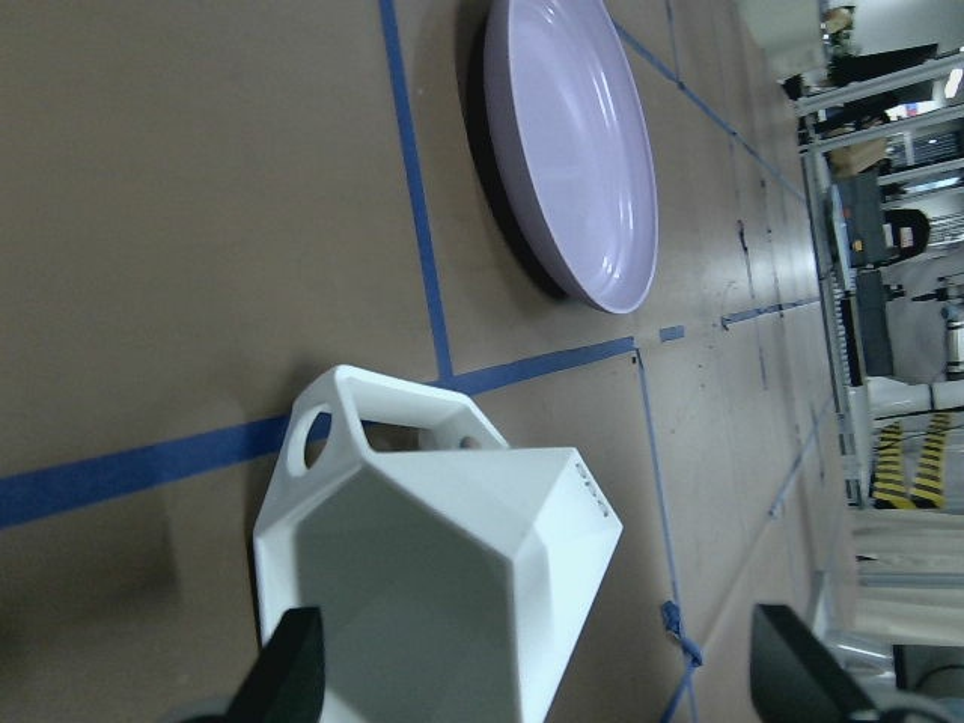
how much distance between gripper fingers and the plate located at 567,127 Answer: 12.3 inches
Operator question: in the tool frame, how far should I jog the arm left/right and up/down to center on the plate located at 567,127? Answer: 1.4 inches to the right, 6.6 inches up
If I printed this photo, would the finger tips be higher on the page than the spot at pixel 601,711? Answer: yes
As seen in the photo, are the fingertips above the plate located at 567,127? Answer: no
